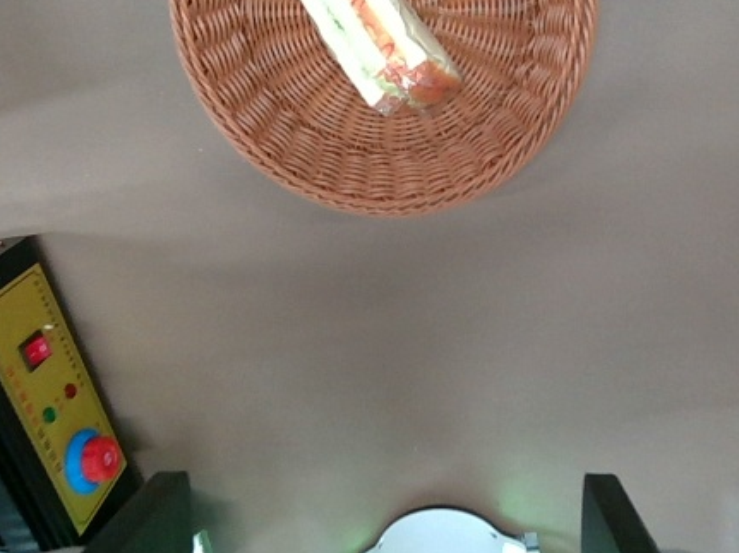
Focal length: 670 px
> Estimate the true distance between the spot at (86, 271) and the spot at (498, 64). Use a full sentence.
The distance of the spot at (86, 271) from the spot at (498, 64) is about 41.8 cm.
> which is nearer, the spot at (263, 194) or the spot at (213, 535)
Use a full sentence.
Of the spot at (263, 194) and the spot at (213, 535), the shallower in depth is the spot at (263, 194).
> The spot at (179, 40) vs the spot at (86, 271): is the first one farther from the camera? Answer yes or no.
No.
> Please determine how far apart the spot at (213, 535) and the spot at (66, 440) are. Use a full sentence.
Taking depth into account, the spot at (213, 535) and the spot at (66, 440) are 22.0 cm apart.
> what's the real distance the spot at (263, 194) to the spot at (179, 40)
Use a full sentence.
The spot at (263, 194) and the spot at (179, 40) are 14.7 cm apart.
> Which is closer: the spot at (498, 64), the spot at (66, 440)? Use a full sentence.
In the comparison between the spot at (498, 64) and the spot at (66, 440), the closer to the camera is the spot at (498, 64).
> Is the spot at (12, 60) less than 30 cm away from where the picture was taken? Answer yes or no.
No.
